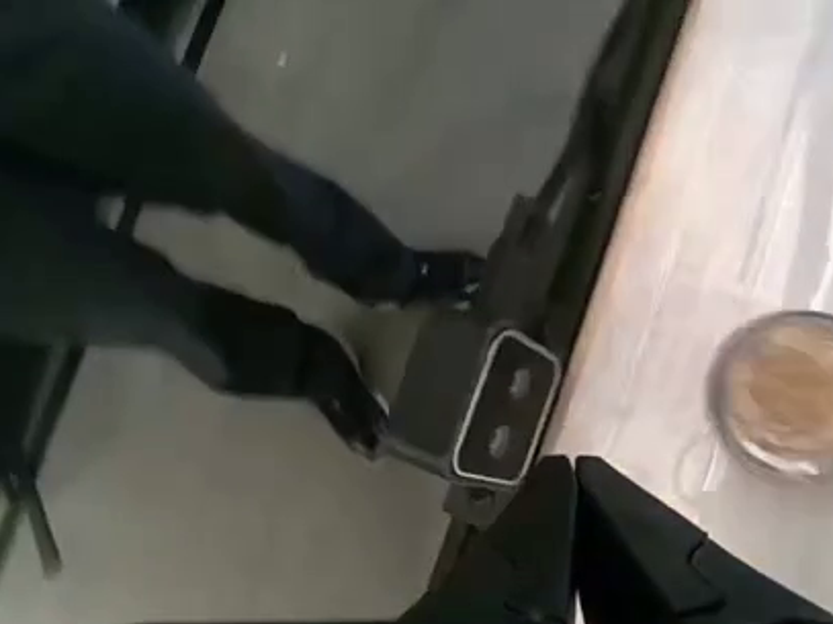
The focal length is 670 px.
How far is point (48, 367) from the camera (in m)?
1.563
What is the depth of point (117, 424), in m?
1.510
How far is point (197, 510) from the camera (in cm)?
135.2
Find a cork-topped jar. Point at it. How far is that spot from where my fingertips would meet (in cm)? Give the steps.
Where the fingertips would meet: at (580, 482), depth ≈ 10.9 cm
Cork-topped jar: at (805, 393), depth ≈ 14.3 cm
Forward = object depth - fingertip depth = 14.3 - 10.9 = 3.4 cm
Right of the fingertips ≈ 5.2 cm
Down from the fingertips ≈ -1.3 cm
Total distance = sqrt(forward^2 + right^2 + down^2) = sqrt(3.4^2 + 5.2^2 + (-1.3)^2) = 6.3 cm
